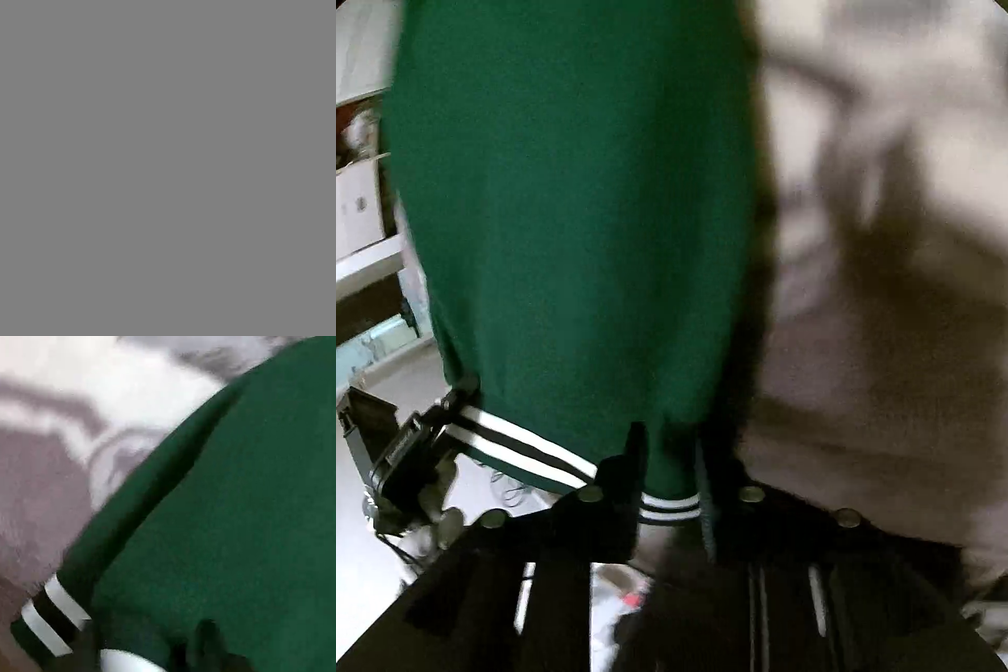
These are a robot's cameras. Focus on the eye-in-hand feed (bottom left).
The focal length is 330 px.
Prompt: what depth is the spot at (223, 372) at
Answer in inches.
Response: 8.4 inches from the camera.

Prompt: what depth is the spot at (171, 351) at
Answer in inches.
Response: 7.8 inches from the camera.

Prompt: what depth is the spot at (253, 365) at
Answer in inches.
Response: 8.6 inches from the camera.

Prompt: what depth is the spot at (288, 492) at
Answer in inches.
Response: 7.0 inches from the camera.

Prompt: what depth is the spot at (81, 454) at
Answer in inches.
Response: 7.8 inches from the camera.

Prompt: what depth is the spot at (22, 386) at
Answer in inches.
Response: 7.0 inches from the camera.

